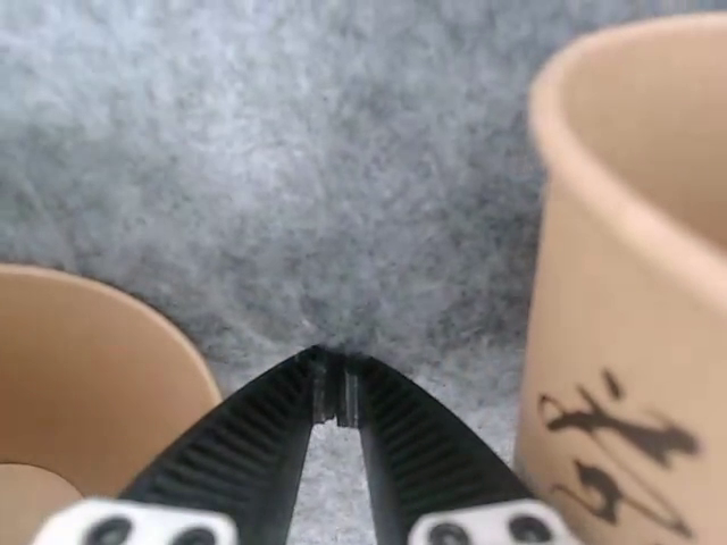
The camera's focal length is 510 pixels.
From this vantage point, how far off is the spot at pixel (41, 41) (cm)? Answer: approximately 13.9 cm
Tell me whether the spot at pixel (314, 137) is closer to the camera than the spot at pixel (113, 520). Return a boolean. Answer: false
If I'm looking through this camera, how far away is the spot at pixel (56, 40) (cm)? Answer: approximately 13.9 cm
